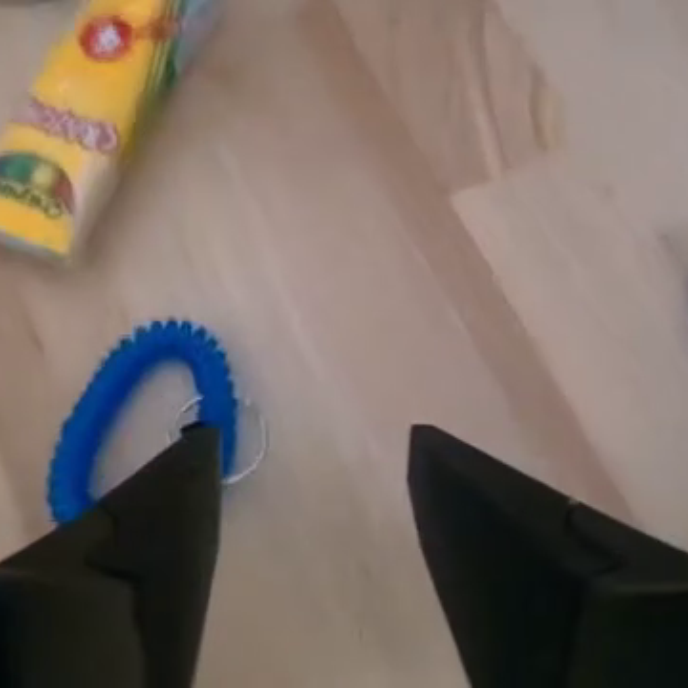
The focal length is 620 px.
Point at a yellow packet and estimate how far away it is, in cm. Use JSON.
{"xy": [39, 193], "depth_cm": 15.5}
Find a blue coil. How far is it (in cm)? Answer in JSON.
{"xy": [171, 341], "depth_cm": 15.8}
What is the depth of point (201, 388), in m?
0.156
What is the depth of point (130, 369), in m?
0.157
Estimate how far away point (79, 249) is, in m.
0.162
